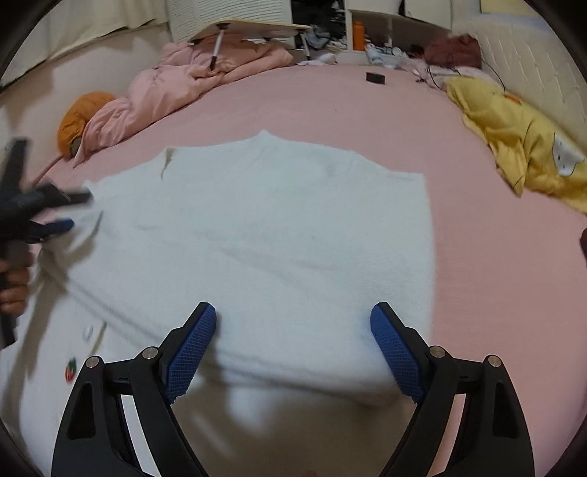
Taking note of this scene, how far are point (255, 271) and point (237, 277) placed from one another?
1.3 cm

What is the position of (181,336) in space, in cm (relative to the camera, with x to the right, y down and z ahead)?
(-4.6, 3.8, 8.1)

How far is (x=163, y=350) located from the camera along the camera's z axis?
6.9cm

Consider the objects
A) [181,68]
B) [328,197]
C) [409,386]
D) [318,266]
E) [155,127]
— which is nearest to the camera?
[409,386]

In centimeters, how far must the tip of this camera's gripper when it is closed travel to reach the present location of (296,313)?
0.5

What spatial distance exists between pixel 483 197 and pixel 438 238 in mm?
116

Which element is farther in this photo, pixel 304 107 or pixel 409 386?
pixel 304 107

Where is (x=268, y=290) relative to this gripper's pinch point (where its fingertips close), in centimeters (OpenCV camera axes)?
(-1.5, -0.9, 0.7)

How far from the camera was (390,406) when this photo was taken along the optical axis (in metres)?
0.086

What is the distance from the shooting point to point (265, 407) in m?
0.092

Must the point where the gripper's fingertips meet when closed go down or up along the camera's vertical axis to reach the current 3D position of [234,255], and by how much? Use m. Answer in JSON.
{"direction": "up", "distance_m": 0.030}

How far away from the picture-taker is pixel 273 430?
85mm

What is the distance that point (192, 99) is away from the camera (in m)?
0.560

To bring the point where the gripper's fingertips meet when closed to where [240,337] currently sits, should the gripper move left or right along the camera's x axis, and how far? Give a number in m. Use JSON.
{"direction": "left", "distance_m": 0.030}

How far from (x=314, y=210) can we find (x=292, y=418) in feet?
0.476

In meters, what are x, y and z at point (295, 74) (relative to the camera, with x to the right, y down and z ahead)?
(0.012, -0.675, 0.702)

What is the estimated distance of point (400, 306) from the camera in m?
0.116

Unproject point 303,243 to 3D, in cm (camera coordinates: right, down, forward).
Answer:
(0.8, -0.2, 15.7)

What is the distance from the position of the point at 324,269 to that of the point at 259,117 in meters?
0.347

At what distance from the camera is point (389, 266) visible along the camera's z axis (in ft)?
0.442

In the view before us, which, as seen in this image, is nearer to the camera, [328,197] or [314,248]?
[314,248]

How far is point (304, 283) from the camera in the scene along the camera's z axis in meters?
0.136

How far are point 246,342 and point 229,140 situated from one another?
0.297 metres

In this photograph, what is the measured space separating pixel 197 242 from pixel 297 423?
0.145 meters

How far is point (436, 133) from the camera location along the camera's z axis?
0.295 meters

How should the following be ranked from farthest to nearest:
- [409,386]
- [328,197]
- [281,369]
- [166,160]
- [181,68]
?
1. [181,68]
2. [166,160]
3. [328,197]
4. [281,369]
5. [409,386]

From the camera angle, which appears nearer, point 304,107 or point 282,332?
point 282,332
